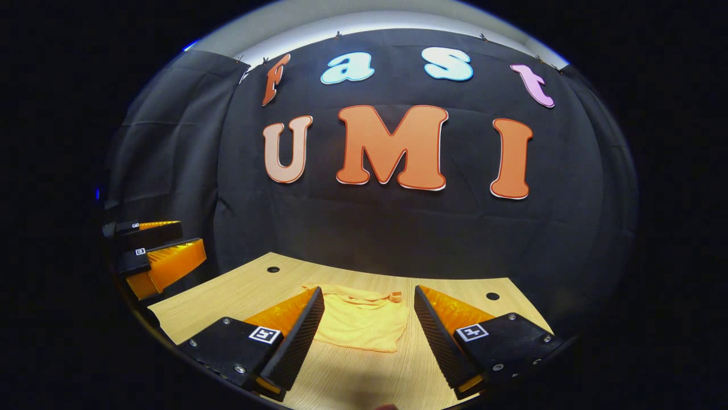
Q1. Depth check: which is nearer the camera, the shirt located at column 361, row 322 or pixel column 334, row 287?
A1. The shirt located at column 361, row 322.

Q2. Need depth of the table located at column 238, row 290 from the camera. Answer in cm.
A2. Roughly 43.2 centimetres.

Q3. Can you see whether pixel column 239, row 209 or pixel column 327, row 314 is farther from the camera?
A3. Pixel column 239, row 209.

